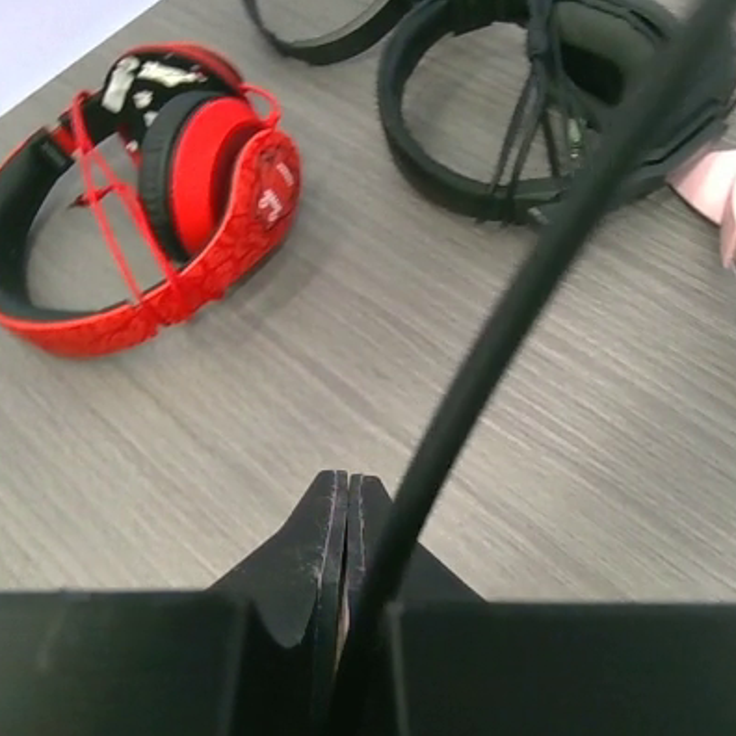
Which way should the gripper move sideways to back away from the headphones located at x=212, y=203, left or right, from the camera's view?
right
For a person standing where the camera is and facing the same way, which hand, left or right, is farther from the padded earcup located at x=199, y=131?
right
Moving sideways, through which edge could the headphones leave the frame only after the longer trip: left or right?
right
